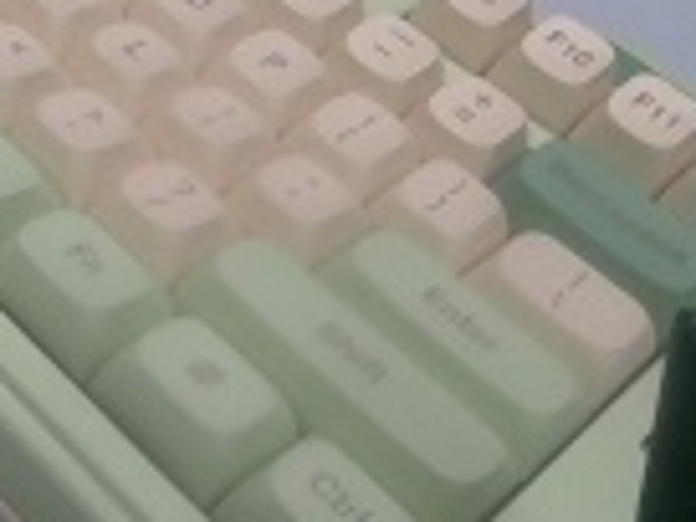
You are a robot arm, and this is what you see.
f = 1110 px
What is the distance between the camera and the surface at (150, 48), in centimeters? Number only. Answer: 18.1
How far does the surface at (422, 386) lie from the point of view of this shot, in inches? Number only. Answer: 5.9
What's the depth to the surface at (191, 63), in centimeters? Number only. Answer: 18.8
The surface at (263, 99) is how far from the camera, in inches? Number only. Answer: 7.2
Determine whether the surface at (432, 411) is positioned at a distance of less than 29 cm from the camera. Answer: yes
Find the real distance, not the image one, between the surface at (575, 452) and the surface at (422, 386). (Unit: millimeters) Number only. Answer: 25
